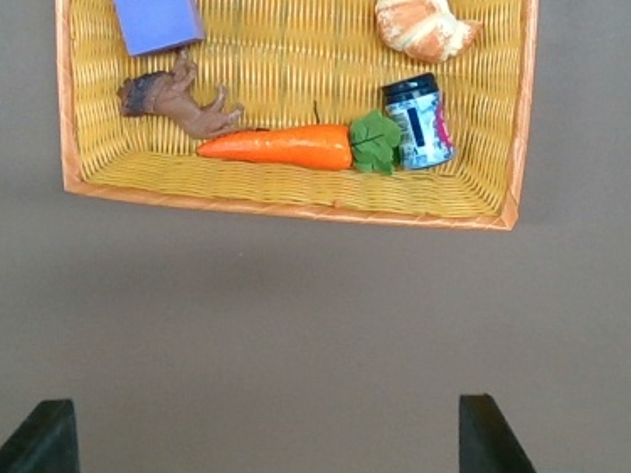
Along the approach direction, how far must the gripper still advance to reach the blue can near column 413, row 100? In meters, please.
Approximately 0.411 m.
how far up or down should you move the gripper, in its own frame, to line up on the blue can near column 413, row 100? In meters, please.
Up: 0.072 m.
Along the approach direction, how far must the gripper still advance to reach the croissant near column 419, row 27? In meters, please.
Approximately 0.407 m.
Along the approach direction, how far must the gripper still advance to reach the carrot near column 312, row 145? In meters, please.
Approximately 0.430 m.
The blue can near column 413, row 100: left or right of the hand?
Right.
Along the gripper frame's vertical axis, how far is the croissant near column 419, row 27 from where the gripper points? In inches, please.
Up: 5.3 in.
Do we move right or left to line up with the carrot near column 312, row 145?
Right.
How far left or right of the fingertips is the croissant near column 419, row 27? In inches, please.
Right: 4.1 in.
